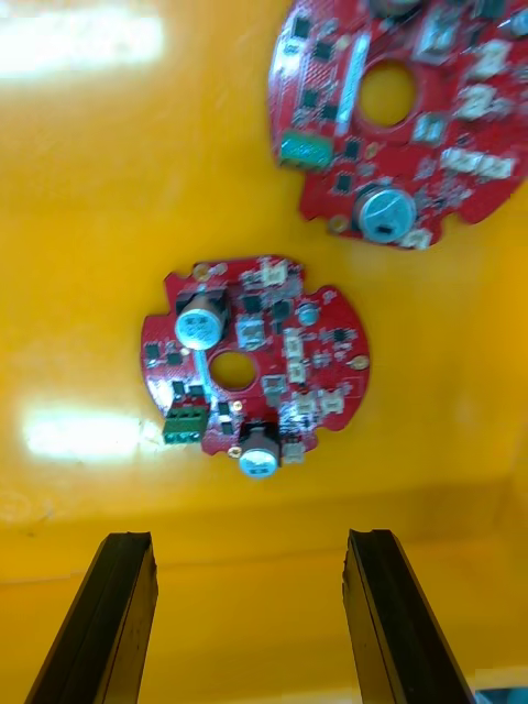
**Question:** Report the depth value at the red circuit boards seen at (254, 362). (in centimeters)
**Answer:** I'd say 17.4cm.

**Question:** Compute the depth of the point at (245, 349) in camera coordinates. (in centimeters)
**Answer:** Roughly 16.8cm from the viewpoint.

**Question:** Not the pixel distance, the real one: how far is the point at (240, 488) from the red circuit boards seen at (254, 362)? (in centimeters)
**Answer:** My estimate is 7.5cm.

**Question:** Which one is less deep in the scene, the point at (136, 386) or the point at (488, 53)?
**Answer:** The point at (488, 53), it seems.

